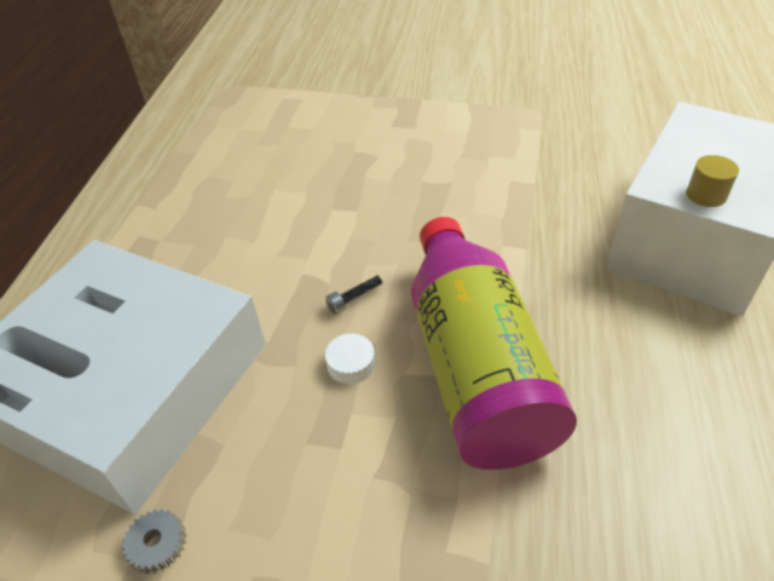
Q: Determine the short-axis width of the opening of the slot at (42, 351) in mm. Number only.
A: 18
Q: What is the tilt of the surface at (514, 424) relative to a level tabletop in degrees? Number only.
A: 90
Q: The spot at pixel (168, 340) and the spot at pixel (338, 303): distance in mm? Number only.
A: 116
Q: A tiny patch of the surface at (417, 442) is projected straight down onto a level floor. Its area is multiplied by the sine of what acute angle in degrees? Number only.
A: 90
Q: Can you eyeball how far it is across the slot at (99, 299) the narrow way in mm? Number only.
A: 12
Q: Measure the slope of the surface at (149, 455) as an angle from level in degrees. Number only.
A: 90
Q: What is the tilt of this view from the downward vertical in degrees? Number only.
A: 43
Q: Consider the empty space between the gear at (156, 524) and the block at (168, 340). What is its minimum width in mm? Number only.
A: 7
